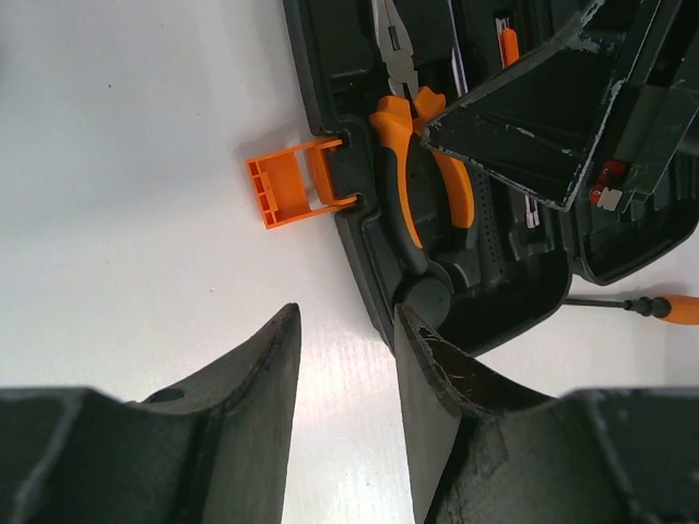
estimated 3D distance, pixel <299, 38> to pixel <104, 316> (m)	0.156
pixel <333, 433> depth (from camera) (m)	0.259
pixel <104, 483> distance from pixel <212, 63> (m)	0.204
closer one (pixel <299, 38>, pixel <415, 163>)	pixel <299, 38>
